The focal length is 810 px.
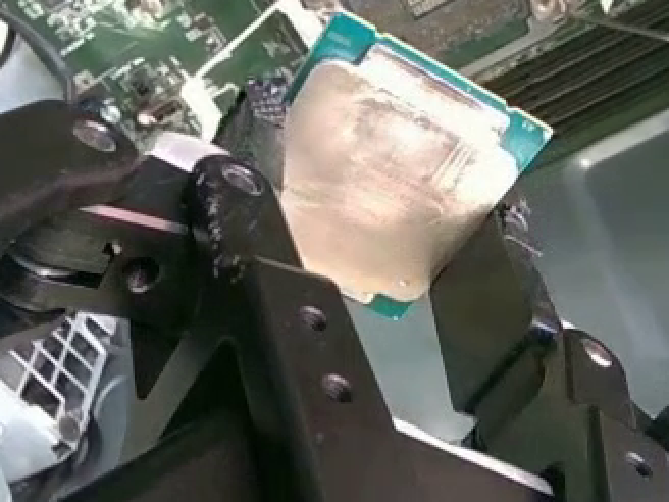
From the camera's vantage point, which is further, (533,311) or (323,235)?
(323,235)

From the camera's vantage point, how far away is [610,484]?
88 millimetres

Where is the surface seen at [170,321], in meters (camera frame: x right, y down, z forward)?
(-0.022, 0.010, 0.110)

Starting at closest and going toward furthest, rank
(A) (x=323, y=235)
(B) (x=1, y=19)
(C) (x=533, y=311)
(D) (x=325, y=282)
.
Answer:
(D) (x=325, y=282)
(C) (x=533, y=311)
(A) (x=323, y=235)
(B) (x=1, y=19)

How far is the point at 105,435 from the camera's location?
0.372 meters

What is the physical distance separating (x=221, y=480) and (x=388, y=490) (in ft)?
0.048

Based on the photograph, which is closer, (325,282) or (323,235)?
(325,282)

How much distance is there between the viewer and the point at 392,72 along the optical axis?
13.5cm

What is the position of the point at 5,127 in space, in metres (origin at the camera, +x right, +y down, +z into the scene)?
(-0.039, -0.015, 0.095)

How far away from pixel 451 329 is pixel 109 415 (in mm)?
278

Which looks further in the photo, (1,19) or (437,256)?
(1,19)

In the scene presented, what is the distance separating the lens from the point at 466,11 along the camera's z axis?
29.9cm

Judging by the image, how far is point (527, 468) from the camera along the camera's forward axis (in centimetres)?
10.5

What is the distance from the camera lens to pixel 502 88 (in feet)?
1.040

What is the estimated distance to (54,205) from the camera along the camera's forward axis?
9.2cm

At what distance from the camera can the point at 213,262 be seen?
0.323ft

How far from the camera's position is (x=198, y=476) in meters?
0.071

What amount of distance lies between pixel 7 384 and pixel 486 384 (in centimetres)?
24.0

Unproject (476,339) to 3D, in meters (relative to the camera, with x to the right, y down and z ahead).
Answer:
(0.024, 0.015, 0.138)

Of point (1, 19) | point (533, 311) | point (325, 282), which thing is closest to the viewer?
point (325, 282)

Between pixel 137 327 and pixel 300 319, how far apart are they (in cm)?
3.5

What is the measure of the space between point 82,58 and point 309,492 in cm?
28.1
